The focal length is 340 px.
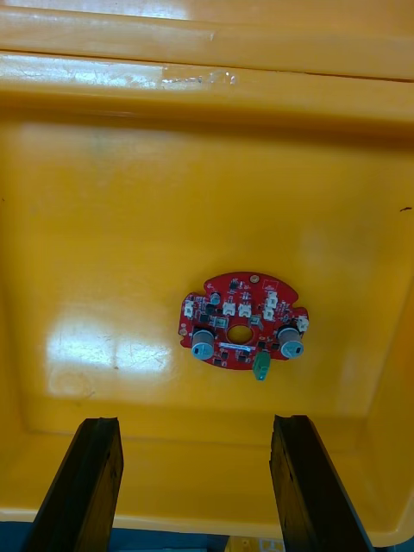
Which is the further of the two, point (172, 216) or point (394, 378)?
point (394, 378)

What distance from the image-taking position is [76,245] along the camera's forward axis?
0.772 feet

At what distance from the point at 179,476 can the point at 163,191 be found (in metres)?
0.230

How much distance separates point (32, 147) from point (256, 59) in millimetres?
148

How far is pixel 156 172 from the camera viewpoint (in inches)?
8.49

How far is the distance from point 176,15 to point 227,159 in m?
0.083

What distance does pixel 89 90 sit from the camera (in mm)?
148

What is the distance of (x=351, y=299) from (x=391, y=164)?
96mm

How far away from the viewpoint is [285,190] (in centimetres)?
21.9

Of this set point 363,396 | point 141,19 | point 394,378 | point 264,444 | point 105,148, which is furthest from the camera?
point 264,444

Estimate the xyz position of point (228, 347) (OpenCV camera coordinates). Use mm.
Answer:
(22, 60, 258)

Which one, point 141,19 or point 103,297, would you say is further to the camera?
point 103,297

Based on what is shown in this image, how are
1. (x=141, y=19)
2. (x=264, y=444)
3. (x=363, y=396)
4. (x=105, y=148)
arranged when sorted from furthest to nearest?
(x=264, y=444) > (x=363, y=396) > (x=105, y=148) > (x=141, y=19)

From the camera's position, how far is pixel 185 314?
241mm

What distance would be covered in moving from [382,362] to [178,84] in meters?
0.250

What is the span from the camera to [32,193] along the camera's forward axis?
8.76 inches

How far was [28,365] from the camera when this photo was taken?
0.274 metres

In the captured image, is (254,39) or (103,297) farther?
(103,297)

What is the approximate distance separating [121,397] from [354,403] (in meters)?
0.197

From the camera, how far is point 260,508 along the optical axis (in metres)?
0.260

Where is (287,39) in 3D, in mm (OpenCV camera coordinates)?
(37, -94, 138)

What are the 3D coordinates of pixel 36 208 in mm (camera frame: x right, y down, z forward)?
(-109, -40, 226)

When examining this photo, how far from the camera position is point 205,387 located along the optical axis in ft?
0.917
